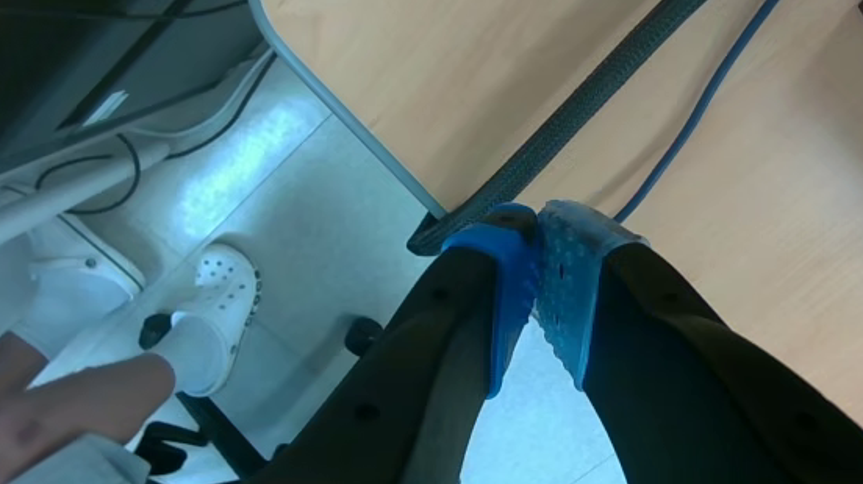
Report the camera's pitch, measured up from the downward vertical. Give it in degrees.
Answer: 23°
